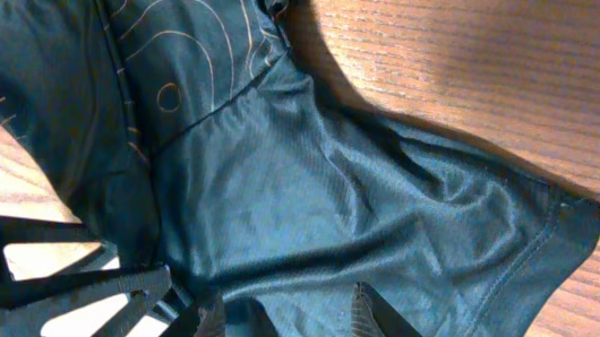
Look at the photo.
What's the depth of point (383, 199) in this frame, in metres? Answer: 0.168 m
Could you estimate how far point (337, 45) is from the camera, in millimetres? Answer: 159 mm
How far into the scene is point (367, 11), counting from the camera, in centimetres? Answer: 15.3 cm
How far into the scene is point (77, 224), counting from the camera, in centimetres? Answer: 20.8 cm
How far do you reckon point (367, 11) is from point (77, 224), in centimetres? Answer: 19.3 cm
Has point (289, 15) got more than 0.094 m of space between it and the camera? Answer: Yep
